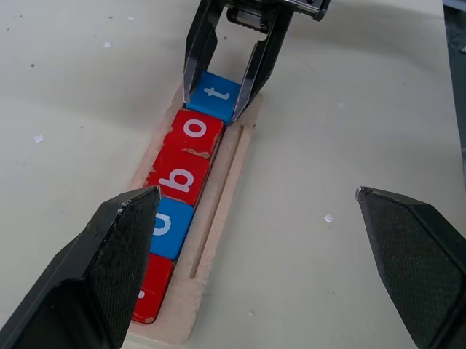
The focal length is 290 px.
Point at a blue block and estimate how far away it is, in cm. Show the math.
Position in the image: (214, 96)
Endpoints: (196, 88), (234, 104)
Apparent size = √((234 - 196)² + (104 - 88)²) = 41 px
True size ≈ 2.8 cm
Depth = focal length · true size / apparent size = 290 · 2.8 / 41 = 19.8 cm
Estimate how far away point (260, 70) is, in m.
0.181
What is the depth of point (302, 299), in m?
0.151
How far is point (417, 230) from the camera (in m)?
0.069
